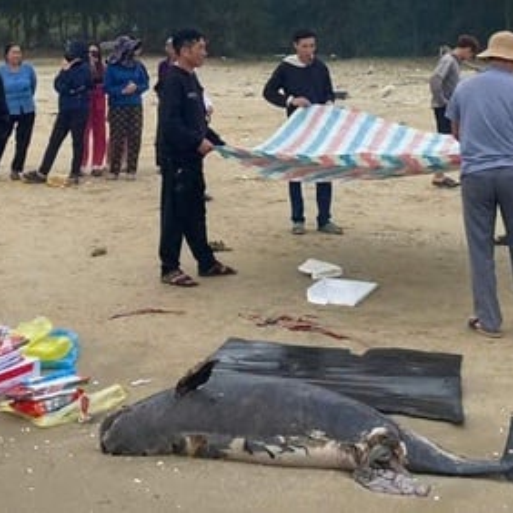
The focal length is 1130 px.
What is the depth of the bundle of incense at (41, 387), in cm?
481.2
